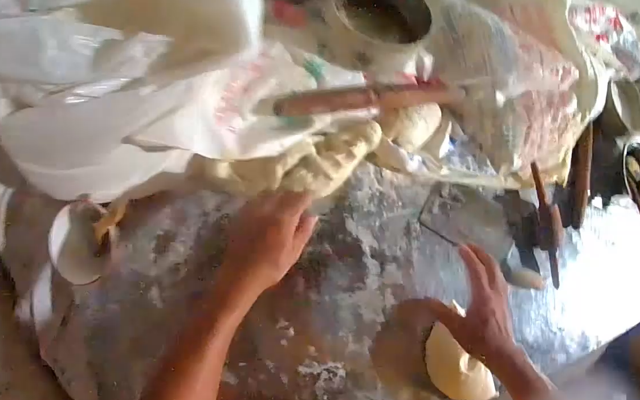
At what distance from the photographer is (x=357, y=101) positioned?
49.1 centimetres

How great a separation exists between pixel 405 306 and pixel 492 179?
0.906 feet

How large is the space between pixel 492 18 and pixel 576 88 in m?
0.200

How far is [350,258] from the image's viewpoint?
0.553 metres

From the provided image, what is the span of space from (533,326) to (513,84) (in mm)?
456

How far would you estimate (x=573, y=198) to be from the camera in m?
0.593

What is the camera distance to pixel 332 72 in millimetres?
496

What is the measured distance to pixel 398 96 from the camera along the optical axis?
507 millimetres

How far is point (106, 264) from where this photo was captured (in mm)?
462

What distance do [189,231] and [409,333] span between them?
0.399 meters

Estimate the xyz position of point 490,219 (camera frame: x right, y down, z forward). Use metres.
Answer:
(0.307, 0.032, 0.578)

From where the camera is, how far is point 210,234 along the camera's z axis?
0.530 meters

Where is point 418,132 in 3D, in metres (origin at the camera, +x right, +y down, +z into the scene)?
(0.156, -0.108, 0.537)

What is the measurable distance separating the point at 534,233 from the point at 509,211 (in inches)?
2.84

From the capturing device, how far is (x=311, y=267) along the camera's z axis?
1.808 feet

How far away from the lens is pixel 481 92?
523mm

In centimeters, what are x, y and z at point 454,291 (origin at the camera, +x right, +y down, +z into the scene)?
(22.9, 15.5, 55.4)

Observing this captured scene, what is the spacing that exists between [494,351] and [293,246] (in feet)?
0.944
